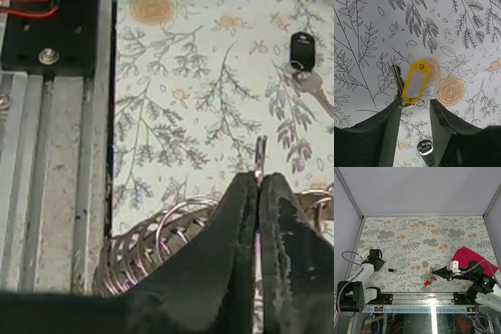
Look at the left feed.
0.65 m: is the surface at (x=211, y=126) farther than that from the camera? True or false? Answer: false
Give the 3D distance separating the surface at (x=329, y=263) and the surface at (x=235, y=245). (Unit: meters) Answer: 0.016 m
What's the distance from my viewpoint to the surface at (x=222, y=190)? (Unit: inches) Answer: 17.7 in
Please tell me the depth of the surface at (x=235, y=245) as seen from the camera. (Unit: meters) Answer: 0.099 m
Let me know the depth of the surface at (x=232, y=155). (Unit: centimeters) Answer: 46.6 cm
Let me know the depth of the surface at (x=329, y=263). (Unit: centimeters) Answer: 8.9 cm
